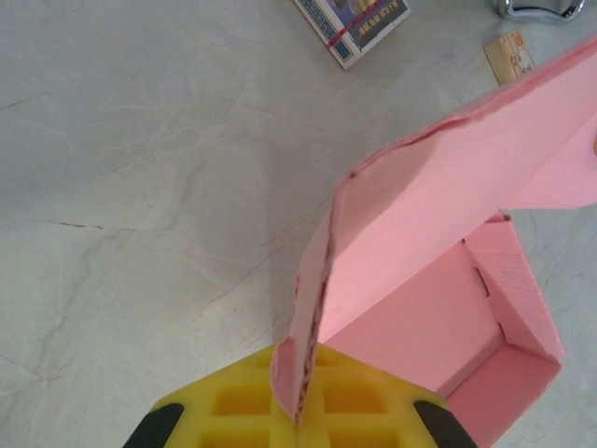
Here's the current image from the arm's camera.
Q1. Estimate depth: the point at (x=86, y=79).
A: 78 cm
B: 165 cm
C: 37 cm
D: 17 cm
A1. D

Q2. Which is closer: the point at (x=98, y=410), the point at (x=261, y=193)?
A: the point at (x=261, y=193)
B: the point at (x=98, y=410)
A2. B

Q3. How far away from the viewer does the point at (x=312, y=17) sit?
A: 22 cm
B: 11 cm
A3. A

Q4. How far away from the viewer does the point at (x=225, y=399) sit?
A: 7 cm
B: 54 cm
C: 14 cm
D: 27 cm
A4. A

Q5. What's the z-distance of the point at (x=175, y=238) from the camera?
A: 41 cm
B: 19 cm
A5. B

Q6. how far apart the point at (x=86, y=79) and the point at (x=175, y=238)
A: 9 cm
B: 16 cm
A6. A

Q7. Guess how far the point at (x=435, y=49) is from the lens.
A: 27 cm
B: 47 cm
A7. A

